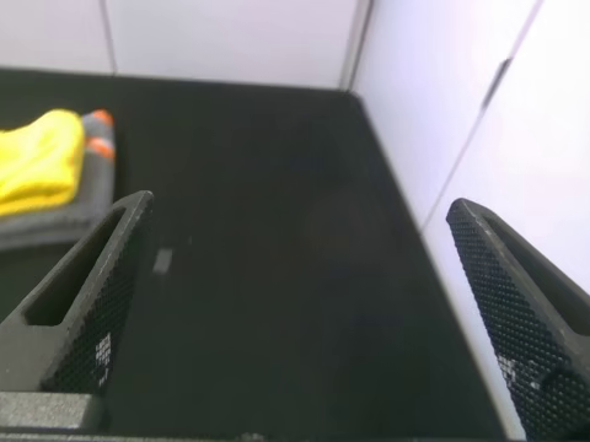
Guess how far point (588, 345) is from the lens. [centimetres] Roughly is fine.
8

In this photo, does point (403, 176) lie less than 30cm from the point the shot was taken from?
no

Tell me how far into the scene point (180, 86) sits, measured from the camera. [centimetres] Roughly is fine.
69

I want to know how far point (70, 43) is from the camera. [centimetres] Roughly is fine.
65

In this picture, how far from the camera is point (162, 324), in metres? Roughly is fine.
0.35

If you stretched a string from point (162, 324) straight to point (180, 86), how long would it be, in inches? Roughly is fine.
19

